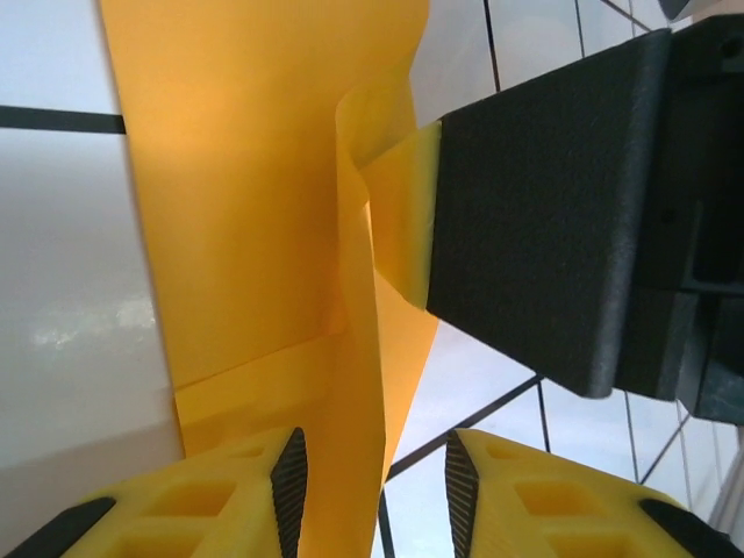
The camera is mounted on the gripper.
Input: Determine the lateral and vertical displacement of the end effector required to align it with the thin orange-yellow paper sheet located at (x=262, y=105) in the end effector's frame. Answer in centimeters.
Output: 3cm to the left and 6cm up
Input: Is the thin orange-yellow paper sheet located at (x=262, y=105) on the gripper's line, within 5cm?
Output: no
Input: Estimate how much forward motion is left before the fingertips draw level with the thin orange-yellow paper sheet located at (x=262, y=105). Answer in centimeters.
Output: 5cm
